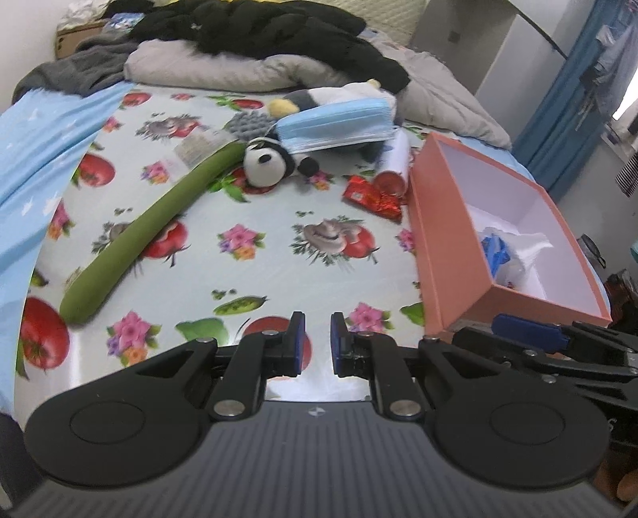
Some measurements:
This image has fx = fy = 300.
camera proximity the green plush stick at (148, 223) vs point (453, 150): the green plush stick at (148, 223)
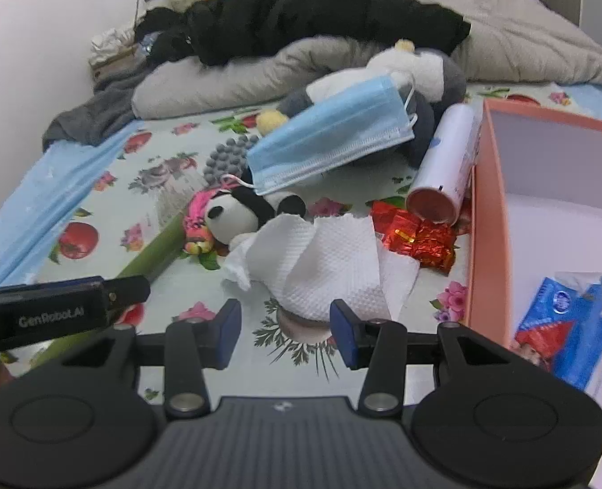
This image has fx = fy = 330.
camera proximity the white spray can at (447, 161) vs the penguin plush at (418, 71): the white spray can
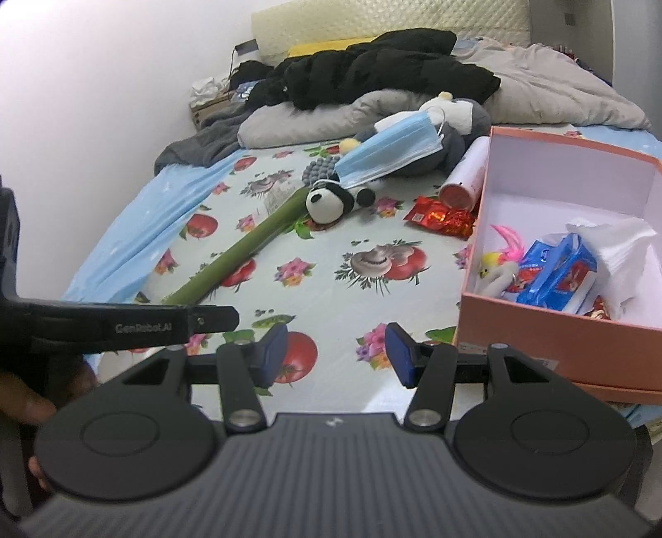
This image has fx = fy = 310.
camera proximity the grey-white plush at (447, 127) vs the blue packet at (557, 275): the blue packet
